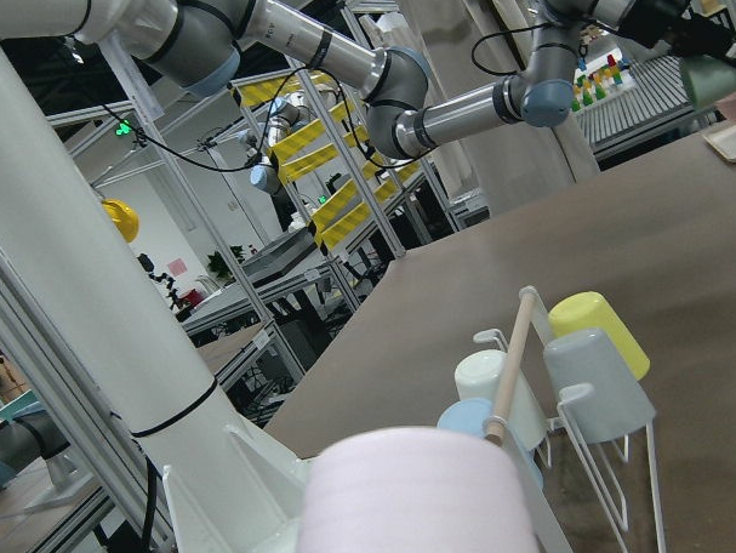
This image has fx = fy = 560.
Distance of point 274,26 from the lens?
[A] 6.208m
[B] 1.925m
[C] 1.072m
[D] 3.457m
C
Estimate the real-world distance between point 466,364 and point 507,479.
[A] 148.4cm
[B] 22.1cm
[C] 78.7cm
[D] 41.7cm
D
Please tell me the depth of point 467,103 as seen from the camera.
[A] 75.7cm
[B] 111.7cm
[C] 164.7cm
B
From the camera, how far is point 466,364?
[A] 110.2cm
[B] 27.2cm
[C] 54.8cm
C
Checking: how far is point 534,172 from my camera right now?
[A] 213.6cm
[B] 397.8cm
A
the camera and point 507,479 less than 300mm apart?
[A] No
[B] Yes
B
